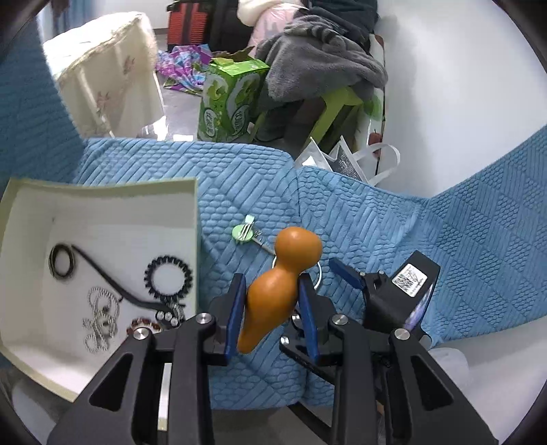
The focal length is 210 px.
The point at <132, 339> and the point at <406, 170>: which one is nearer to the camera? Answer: the point at <132, 339>
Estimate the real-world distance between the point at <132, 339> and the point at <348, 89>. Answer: 24.6 inches
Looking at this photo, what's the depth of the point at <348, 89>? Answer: 17.8 inches
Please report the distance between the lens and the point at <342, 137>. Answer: 23.0 inches
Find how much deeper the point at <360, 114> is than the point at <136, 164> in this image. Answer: 15.4 inches
